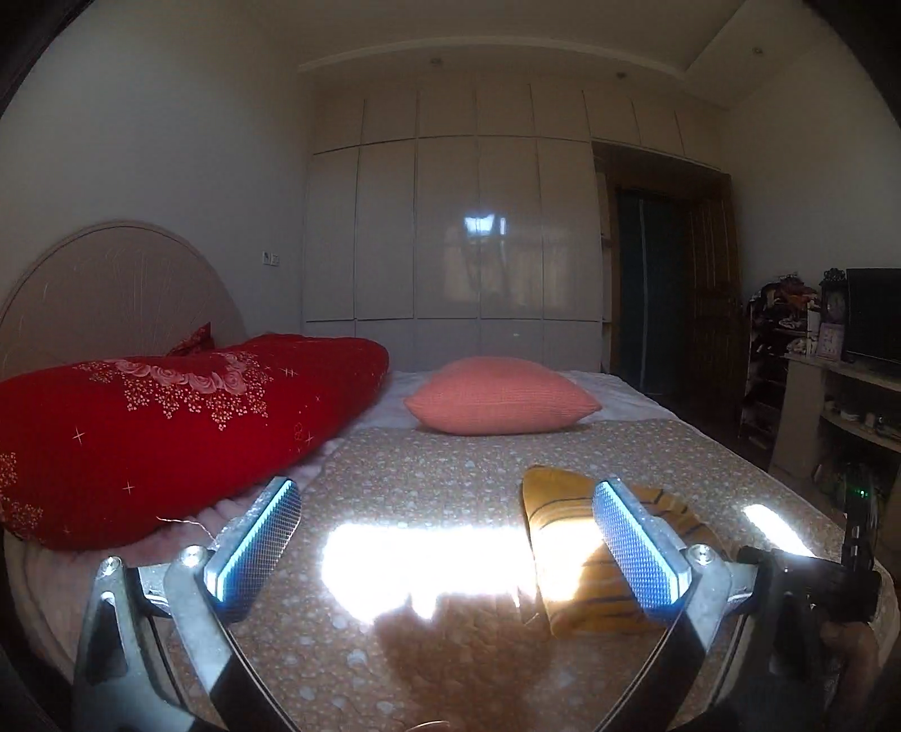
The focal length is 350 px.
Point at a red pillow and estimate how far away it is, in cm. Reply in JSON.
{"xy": [170, 443], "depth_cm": 34.3}
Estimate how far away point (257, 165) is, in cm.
154.5
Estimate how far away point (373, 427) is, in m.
0.811
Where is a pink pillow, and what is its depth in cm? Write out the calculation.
Location: (480, 394)
Edge pixels: (413, 395), (590, 395)
Apparent span = 590 - 413 = 177 px
True span: about 38.3 cm
Depth = focal length * true span / apparent span = 350 * 38.3 / 177 = 75.7 cm
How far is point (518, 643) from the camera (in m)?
0.236
